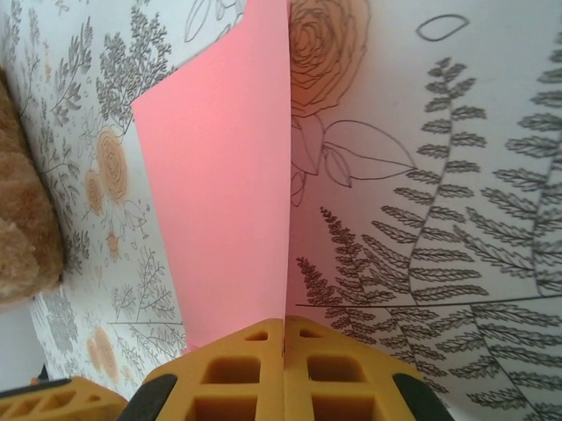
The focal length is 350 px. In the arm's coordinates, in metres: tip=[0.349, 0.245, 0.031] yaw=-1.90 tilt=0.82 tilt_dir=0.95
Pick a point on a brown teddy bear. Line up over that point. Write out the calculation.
Brown teddy bear: pixel (32, 249)
Where the gripper would land: (321, 313)
Gap right in the picture ≈ -0.234 m
Gap up in the picture ≈ -0.030 m (measured parallel to the ground, though from here the point appears above the landing spot)
Picture right, in the arm's axes = (cos(yaw), sin(yaw)) = (cos(-1.90), sin(-1.90)) = (-0.323, -0.946)
Picture up, in the arm's axes = (-sin(yaw), cos(yaw)) = (0.946, -0.323)
Move = gap right × picture right + gap up × picture up = -0.234 × (-0.323, -0.946) + (-0.030) × (0.946, -0.323) = (0.047, 0.231) m
Goal = tip + move = (0.349, 0.245) + (0.047, 0.231) = (0.396, 0.476) m
Distance to move = √(0.047² + 0.231²) = 0.236 m
Lined up before moving (within 0.02 m)? 0.236 ≥ 0.02, so no
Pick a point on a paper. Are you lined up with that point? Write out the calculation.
Paper: pixel (213, 124)
Where the gripper would land: (321, 313)
Gap right in the picture ≈ -0.047 m
Gap up in the picture ≈ 0.056 m
Picture right, in the arm's axes = (cos(yaw), sin(yaw)) = (cos(-1.90), sin(-1.90)) = (-0.323, -0.946)
Picture up, in the arm's axes = (-sin(yaw), cos(yaw)) = (0.946, -0.323)
Move = gap right × picture right + gap up × picture up = -0.047 × (-0.323, -0.946) + 0.056 × (0.946, -0.323) = (0.068, 0.026) m
Goal = tip + move = (0.349, 0.245) + (0.068, 0.026) = (0.417, 0.271) m
Distance to move = √(0.068² + 0.026²) = 0.073 m
Lined up (within 0.02 m)? 0.073 ≥ 0.02, so no
